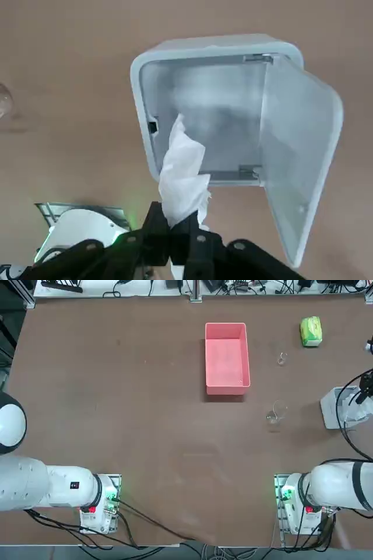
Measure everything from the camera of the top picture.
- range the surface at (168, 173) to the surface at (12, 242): 673 mm
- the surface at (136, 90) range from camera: 206 mm
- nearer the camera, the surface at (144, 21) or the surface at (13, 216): the surface at (144, 21)
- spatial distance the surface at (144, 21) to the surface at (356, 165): 393 mm
